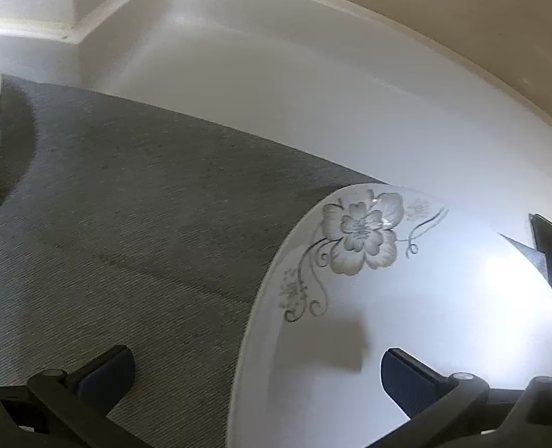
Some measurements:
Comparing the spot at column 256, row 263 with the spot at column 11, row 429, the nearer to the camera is the spot at column 11, row 429.
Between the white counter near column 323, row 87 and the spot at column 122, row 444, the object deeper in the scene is the white counter near column 323, row 87.
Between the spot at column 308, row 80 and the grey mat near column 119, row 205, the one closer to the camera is the grey mat near column 119, row 205.
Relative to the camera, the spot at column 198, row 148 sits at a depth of 21.8 cm.
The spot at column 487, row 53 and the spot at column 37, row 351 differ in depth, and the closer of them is the spot at column 37, row 351.
